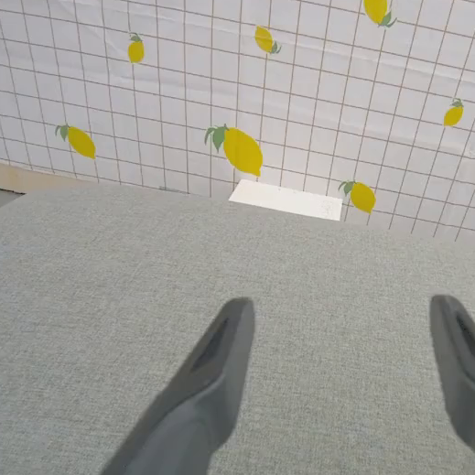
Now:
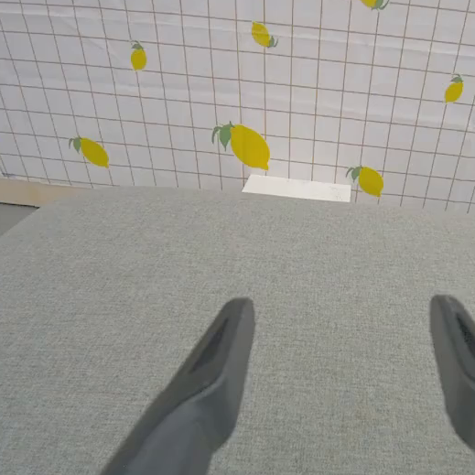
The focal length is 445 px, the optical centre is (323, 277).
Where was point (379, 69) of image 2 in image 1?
[381, 86]
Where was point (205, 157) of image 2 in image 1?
[196, 158]
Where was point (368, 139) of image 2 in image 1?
[363, 155]
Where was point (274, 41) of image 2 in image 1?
[277, 47]
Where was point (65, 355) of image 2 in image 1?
[22, 371]
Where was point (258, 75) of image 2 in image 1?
[258, 80]
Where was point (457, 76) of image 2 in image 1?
[457, 100]
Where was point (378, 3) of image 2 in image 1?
[385, 20]
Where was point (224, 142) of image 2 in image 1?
[217, 144]
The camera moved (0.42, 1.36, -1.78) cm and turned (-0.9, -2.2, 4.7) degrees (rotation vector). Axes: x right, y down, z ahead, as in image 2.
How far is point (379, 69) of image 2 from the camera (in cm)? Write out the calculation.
In image 1: (381, 86)
Lens distortion: small
Without the rotation = (381, 86) rotated by (0.9, 2.2, -4.7) degrees = (383, 72)
Disparity in x = 383 - 379 = 4 px, too small to triangulate
Depth ~ 81.8 cm
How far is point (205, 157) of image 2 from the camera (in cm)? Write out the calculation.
In image 1: (196, 158)
Lens distortion: small
Without the rotation = (196, 158) rotated by (0.9, 2.2, -4.7) degrees = (204, 162)
Disparity in y = 162 - 157 = 5 px, too small to triangulate
Depth ~ 95.3 cm
